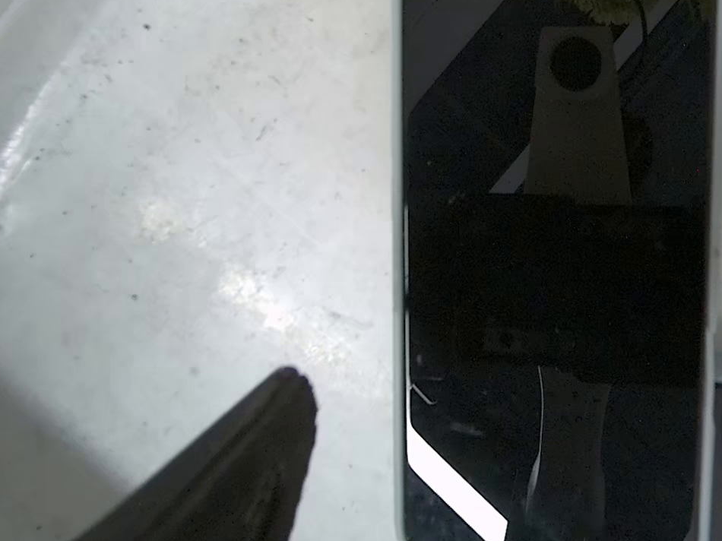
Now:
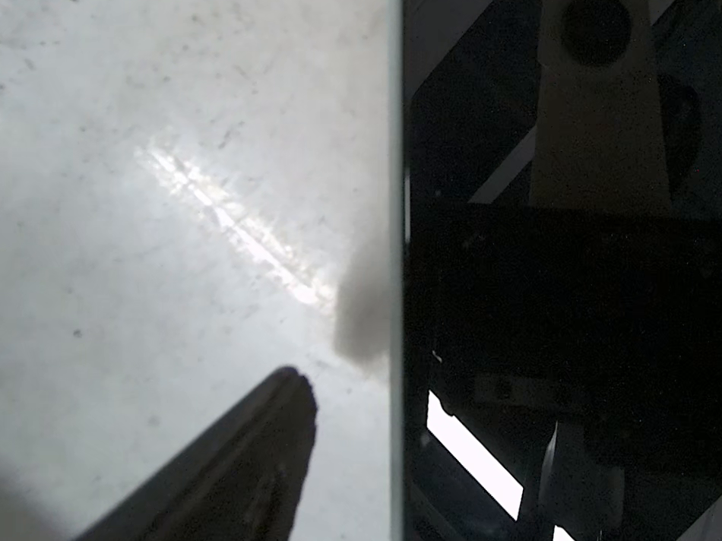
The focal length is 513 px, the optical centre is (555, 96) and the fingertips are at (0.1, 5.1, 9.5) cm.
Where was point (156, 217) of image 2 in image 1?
[204, 197]
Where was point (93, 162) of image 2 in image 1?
[155, 155]
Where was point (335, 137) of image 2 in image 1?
[348, 129]
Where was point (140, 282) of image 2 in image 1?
[189, 251]
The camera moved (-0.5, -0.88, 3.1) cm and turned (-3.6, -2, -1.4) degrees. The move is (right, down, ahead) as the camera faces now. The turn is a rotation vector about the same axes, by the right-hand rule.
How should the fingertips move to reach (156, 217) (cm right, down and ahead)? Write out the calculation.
Match in image 1: (204, 197)
Lens distortion: small
Corrected for the turn = (204, 197) rotated by (3.6, 2, 1.4) degrees = (231, 154)
Parallax in x = 231 − 156 = 75 px
Pixels from centre = 231 − 555 = -324 px
Depth = (focal length × move right − pixels from centre × move ahead) ÷ parallax = (513 × (-0.5) − (-324) × 3.1) ÷ 75 = (-256.5 − (-1004.4)) ÷ 75 = 747.9 ÷ 75 = 10.0 cm
Right of the camera = (x − centre x) × depth ÷ focal length = (156 − 555) × 10.0 ÷ 513 = -7.8 cm
Down from the camera = (y − centre y) × depth ÷ focal length = (217 − 96) × 10.0 ÷ 513 = 2.4 cm
Offset = (right, down, depth) − fingertips = (-7.8, 2.4, 10.0) − (0.1, 5.1, 9.5) = (-7.9, -2.7, 0.5) cm
Between the fingers? no
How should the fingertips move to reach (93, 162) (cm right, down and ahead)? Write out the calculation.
Match in image 1: (155, 155)
Lens distortion: small
Corrected for the turn = (155, 155) rotated by (3.6, 2, 1.4) degrees = (184, 112)
Parallax in x = 184 − 93 = 91 px
Pixels from centre = 184 − 555 = -371 px
Depth = (focal length × move right − pixels from centre × move ahead) ÷ parallax = (513 × (-0.5) − (-371) × 3.1) ÷ 91 = (-256.5 − (-1150.1)) ÷ 91 = 893.6 ÷ 91 = 9.8 cm
Right of the camera = (x − centre x) × depth ÷ focal length = (93 − 555) × 9.8 ÷ 513 = -8.8 cm
Down from the camera = (y − centre y) × depth ÷ focal length = (162 − 96) × 9.8 ÷ 513 = 1.3 cm
Offset = (right, down, depth) − fingertips = (-8.8, 1.3, 9.8) − (0.1, 5.1, 9.5) = (-8.9, -3.8, 0.3) cm
Between the fingers? no
